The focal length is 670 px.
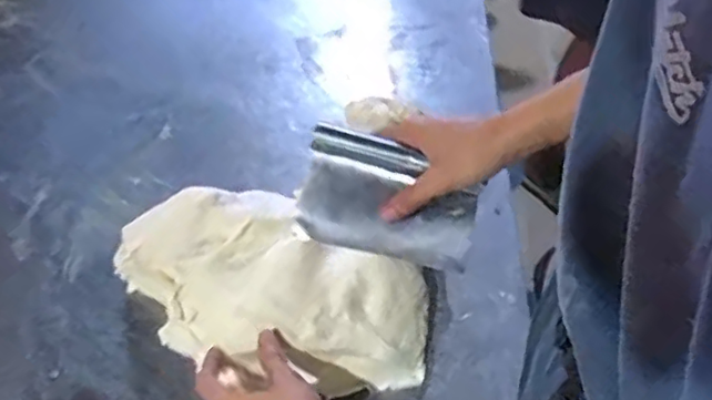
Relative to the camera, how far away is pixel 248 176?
0.82 metres

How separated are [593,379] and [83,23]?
36.95 inches

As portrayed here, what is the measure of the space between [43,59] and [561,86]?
0.76m

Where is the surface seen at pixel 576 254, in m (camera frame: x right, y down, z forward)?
(0.119, 0.030, 0.353)

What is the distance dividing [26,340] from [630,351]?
60.4cm

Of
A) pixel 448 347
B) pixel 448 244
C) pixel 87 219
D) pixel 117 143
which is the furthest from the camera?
pixel 117 143

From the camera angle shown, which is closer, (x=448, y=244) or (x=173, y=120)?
(x=448, y=244)

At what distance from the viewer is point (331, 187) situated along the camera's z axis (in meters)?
0.58

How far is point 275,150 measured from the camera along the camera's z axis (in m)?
0.84

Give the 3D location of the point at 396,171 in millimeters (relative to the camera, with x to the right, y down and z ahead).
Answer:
(35, -22, 566)

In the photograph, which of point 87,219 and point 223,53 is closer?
point 87,219

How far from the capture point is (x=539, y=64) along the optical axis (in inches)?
83.74

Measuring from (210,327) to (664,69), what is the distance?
0.44m

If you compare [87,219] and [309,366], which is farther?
[87,219]

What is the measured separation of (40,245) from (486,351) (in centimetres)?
48.6

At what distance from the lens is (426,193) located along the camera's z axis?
54.8 centimetres

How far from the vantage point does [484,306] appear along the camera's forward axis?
2.190 ft

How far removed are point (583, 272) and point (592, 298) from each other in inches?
0.64

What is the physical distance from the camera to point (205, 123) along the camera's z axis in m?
0.88

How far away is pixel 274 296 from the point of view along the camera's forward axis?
0.59 meters

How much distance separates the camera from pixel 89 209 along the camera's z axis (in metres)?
0.79

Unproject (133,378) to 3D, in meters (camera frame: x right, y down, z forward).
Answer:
(-0.210, 0.172, 0.653)

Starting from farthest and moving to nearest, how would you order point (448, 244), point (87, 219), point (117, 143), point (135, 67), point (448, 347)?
point (135, 67)
point (117, 143)
point (87, 219)
point (448, 347)
point (448, 244)
